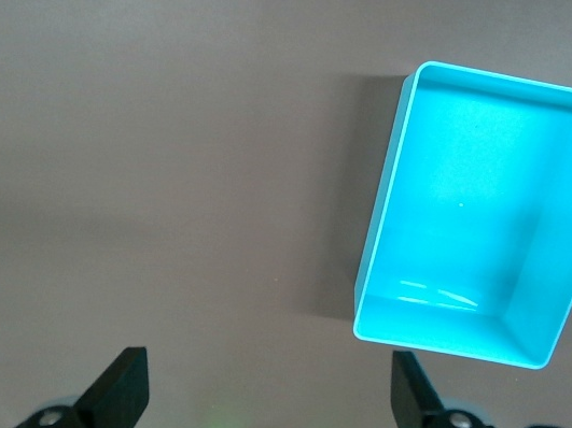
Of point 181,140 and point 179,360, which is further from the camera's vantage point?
point 179,360

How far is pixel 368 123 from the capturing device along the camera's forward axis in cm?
51.7

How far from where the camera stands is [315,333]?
1.995ft

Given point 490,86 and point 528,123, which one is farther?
point 528,123

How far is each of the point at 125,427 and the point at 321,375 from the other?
536 millimetres

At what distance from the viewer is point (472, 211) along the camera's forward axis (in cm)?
53.9

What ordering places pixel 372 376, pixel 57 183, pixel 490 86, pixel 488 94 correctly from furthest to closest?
pixel 372 376 > pixel 57 183 > pixel 488 94 > pixel 490 86

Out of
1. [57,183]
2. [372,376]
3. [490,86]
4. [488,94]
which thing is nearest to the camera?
[490,86]

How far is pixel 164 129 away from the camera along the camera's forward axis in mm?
535

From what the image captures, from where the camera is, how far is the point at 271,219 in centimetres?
56.2

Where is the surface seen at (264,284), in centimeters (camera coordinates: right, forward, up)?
(-3.0, 59.0, -9.9)

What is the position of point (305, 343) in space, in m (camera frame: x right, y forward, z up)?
(0.029, 0.614, -0.191)

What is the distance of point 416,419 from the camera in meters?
0.116

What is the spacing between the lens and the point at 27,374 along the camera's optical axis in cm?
65.9

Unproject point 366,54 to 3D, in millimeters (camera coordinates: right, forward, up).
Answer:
(97, 494, 192)

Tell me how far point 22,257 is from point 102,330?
0.154 m

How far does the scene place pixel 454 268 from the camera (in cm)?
56.4

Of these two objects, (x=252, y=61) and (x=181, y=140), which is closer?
(x=252, y=61)

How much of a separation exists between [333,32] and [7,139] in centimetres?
44.1

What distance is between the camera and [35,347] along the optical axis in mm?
644

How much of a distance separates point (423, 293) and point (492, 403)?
22.3 cm

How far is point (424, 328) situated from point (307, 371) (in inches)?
7.84

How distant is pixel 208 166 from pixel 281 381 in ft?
1.124
